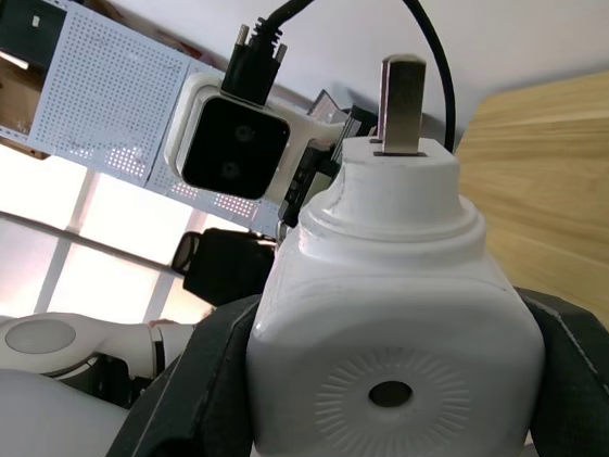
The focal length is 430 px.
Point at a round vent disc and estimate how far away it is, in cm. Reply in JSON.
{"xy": [389, 395], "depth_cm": 8.1}
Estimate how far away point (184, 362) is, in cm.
7.0
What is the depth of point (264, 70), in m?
0.19
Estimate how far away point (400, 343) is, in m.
0.07
